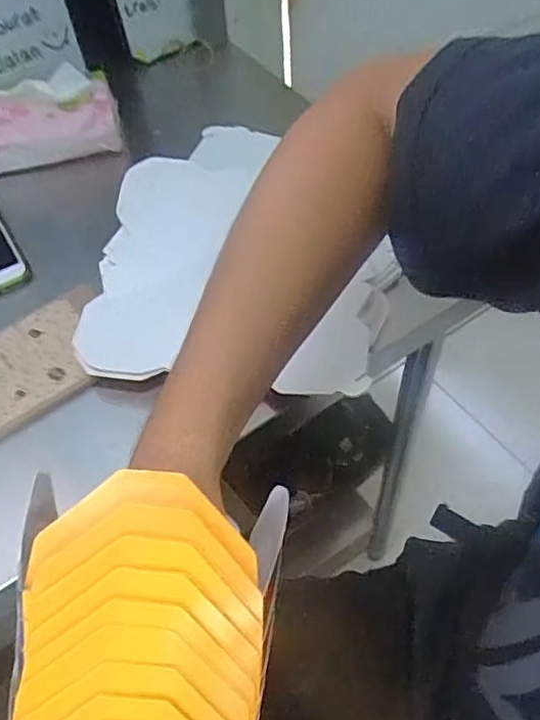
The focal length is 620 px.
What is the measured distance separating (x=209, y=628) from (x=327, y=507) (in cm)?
91.8

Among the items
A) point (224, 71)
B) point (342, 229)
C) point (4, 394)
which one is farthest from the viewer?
point (224, 71)

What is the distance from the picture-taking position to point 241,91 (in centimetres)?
88.5

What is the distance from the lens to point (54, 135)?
2.354 ft

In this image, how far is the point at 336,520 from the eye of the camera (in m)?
1.13

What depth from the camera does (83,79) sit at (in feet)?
2.35

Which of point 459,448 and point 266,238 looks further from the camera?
point 459,448

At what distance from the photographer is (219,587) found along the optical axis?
242 millimetres

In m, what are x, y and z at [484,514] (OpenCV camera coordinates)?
(0.473, 0.345, 1.321)

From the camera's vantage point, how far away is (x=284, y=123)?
894 mm

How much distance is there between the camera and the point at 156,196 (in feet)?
2.09

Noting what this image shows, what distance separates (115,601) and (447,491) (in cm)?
123.7

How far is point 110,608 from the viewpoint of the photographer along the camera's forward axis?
233 mm

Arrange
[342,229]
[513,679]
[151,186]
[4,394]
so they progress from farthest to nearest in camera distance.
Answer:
[151,186], [4,394], [342,229], [513,679]

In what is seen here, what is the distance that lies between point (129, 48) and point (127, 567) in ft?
2.52

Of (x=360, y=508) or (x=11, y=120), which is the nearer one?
(x=11, y=120)

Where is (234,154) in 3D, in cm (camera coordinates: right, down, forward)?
(-3.9, -22.5, 73.6)

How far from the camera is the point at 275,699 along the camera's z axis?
1.339 feet

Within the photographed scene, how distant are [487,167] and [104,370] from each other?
33.7 cm

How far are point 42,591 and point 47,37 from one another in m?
0.70

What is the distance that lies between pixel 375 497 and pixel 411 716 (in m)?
0.76

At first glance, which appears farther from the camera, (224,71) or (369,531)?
(369,531)

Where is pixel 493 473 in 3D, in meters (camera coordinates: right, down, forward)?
(0.512, 0.263, 1.384)
